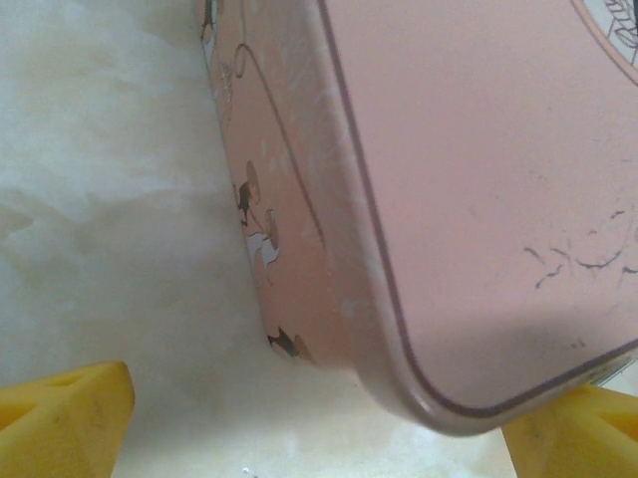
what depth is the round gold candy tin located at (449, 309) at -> round gold candy tin not found
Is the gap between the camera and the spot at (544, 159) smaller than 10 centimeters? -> yep
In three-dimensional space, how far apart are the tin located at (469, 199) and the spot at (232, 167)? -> 8.8 centimeters
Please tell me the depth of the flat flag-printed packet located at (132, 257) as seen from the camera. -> no flat flag-printed packet in this image
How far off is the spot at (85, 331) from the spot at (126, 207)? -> 4.0 centimeters
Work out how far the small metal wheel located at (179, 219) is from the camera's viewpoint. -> not in the image
